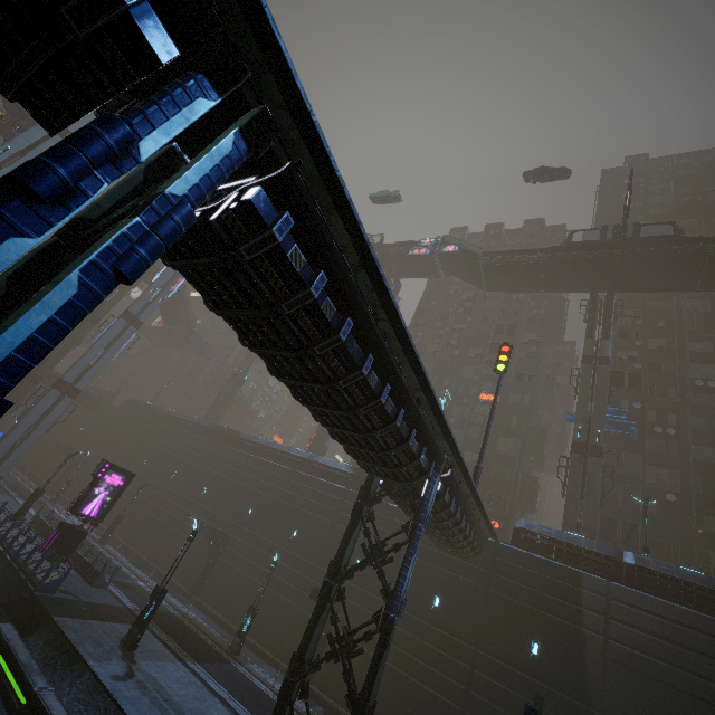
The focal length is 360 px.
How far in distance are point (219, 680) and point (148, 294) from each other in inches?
1417

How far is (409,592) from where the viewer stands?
23719 mm

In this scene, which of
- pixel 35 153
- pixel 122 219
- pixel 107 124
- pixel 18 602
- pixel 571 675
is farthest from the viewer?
pixel 35 153

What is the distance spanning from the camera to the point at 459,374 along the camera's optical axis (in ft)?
151

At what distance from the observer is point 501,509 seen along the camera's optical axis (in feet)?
114

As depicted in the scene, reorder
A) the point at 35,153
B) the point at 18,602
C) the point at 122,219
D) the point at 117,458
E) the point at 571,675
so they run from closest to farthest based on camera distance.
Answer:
the point at 122,219
the point at 18,602
the point at 571,675
the point at 35,153
the point at 117,458

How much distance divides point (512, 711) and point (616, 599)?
805 cm

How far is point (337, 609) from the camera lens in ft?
79.5

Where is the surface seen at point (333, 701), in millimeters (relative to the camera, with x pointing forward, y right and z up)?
(21656, -1455, -20810)

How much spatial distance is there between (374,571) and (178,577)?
1829 cm

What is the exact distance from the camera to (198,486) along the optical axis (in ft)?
120

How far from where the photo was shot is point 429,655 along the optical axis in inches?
834

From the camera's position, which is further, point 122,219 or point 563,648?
point 563,648

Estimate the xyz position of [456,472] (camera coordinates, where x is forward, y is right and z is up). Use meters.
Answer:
(16.36, 4.52, -5.24)

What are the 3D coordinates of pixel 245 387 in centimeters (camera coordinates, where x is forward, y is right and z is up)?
(6638, -2085, -550)

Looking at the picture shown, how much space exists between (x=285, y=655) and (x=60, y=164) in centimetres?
3038

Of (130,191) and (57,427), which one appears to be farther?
(57,427)

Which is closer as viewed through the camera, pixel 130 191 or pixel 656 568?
pixel 130 191

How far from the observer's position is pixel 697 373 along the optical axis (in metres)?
35.3

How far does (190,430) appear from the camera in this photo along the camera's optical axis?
43.0 metres

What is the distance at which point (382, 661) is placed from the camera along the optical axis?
11547 mm

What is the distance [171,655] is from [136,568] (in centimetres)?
1467

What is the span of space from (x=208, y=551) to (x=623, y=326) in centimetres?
4735
